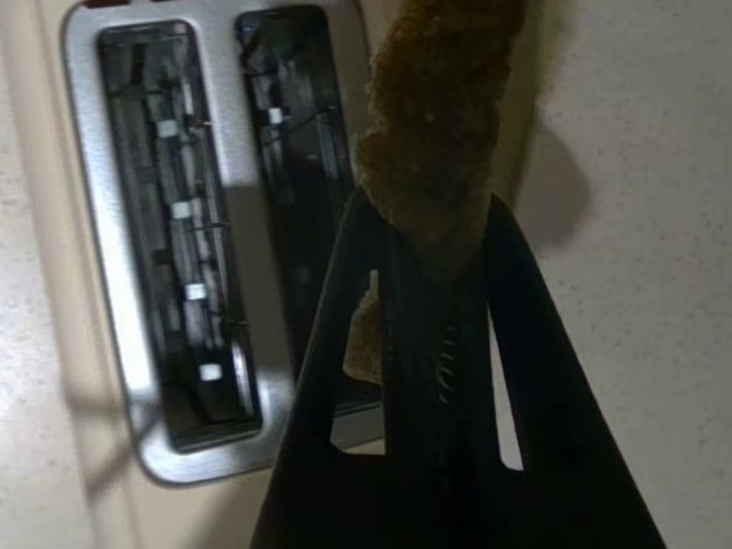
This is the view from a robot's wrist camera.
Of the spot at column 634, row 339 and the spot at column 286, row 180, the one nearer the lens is the spot at column 286, row 180.
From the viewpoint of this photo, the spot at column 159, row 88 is 25.5 centimetres away.
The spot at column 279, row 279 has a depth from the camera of 26.7 centimetres.
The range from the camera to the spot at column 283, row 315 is 26.8 centimetres.
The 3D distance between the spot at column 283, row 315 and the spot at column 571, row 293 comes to 26.3 centimetres.
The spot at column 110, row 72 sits 25.0 centimetres from the camera.
